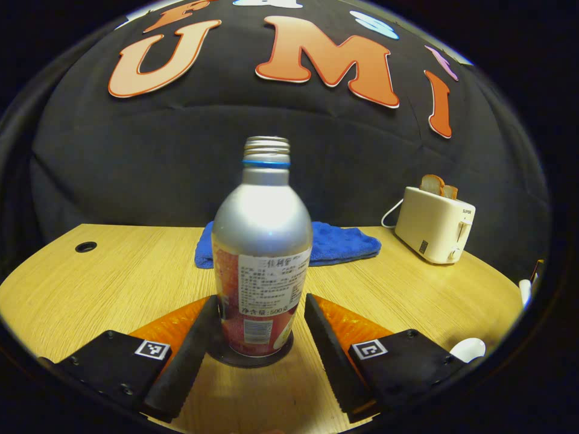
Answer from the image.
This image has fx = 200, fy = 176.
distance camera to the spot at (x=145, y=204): 33.2 centimetres
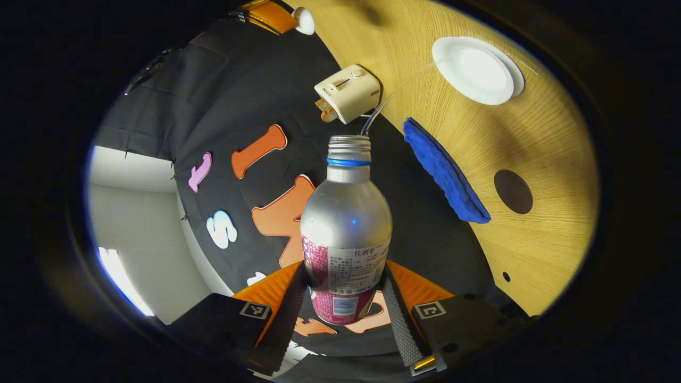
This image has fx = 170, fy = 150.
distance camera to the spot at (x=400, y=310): 6.7 centimetres
